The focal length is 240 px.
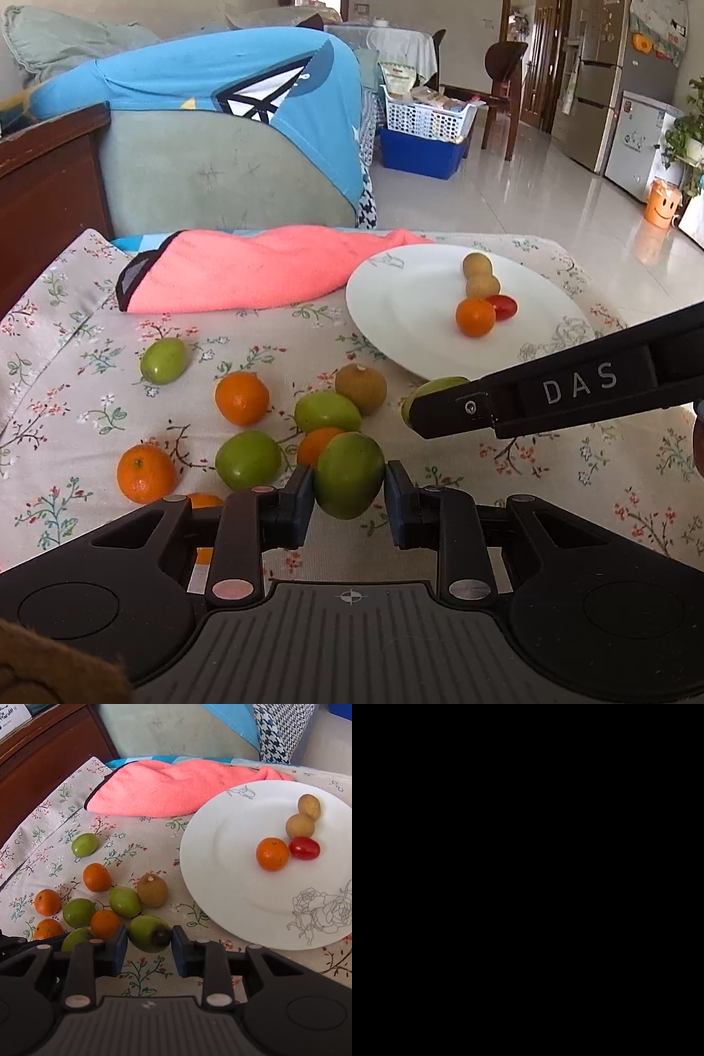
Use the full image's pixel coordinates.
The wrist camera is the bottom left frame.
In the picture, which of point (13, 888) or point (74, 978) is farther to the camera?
point (13, 888)

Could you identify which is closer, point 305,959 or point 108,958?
point 108,958

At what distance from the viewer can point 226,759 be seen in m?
0.366

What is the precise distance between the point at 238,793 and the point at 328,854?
0.129 metres

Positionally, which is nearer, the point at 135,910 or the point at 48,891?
the point at 135,910

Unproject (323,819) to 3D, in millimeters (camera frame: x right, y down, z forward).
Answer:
(168, -66, 226)

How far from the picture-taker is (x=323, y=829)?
0.726 ft

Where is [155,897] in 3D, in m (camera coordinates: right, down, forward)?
(-0.018, 0.015, 0.212)

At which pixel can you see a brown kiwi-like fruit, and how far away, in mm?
[152, 890], 212 mm

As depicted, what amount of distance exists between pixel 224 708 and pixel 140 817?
0.220 meters

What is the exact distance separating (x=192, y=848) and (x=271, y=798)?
0.120 metres

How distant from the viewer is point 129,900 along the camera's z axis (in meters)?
0.213

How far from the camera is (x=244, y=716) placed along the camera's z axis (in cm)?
30.1

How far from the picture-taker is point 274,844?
19.6 cm

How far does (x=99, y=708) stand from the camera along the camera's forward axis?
0.411 metres

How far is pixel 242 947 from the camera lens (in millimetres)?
179

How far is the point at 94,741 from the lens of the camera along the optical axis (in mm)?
437

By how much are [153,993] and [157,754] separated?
44.6cm
